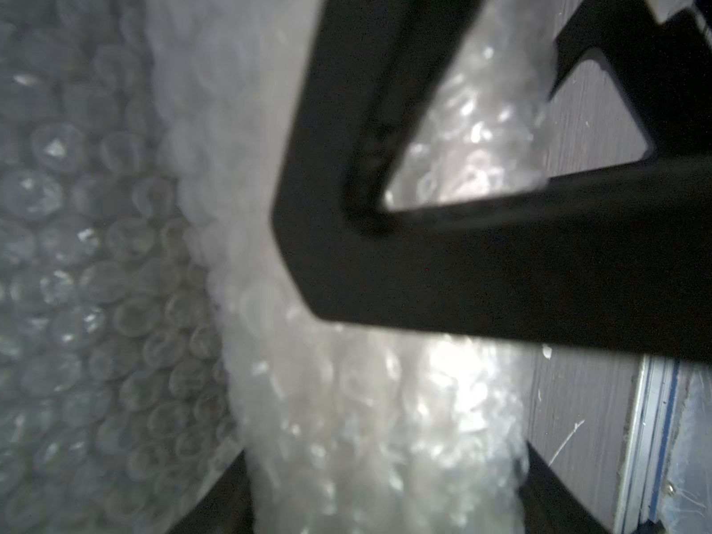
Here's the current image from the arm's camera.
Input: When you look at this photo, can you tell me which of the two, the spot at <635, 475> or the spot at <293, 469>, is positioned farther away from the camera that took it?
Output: The spot at <635, 475>
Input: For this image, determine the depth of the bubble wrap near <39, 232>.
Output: 7 cm
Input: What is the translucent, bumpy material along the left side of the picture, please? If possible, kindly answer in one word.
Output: Bubblewrap
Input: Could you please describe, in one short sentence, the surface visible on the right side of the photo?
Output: It is a greyish, scratched surface with a fine streaked texture.
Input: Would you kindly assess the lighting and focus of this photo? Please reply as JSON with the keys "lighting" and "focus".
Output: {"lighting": "uneven, with bright glare in the middle and darker areas at the left", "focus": "soft, with some blur"}
